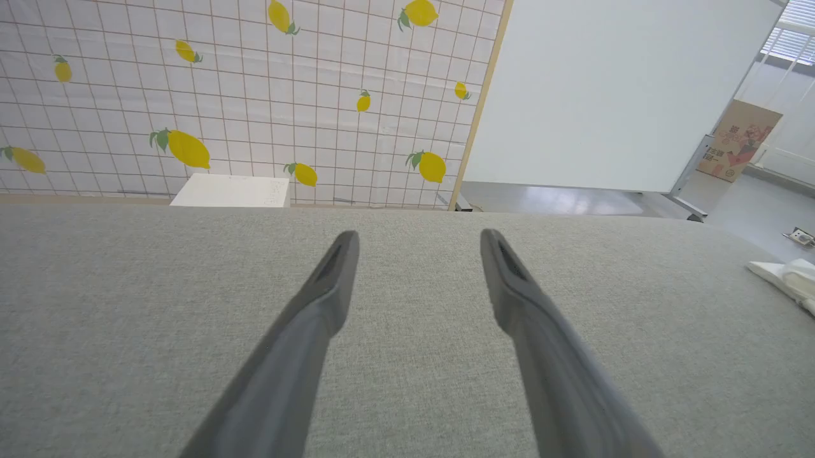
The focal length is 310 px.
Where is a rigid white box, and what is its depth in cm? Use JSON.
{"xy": [233, 191], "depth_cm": 72.7}
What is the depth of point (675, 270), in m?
0.338
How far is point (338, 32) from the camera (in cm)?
65.2
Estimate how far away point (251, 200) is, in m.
0.705
